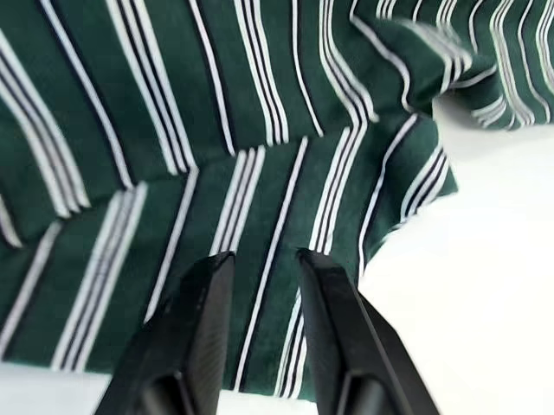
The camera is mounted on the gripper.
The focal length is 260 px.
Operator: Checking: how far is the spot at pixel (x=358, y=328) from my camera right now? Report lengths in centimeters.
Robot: around 6.1 cm
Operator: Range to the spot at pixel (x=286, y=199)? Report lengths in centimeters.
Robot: around 13.9 cm
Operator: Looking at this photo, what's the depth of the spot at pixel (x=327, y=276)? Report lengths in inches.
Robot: around 2.9 in
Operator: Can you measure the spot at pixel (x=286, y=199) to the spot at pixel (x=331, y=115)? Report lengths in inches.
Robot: around 2.2 in
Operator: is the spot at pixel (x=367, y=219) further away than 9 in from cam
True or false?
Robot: false
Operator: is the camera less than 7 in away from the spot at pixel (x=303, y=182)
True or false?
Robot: true
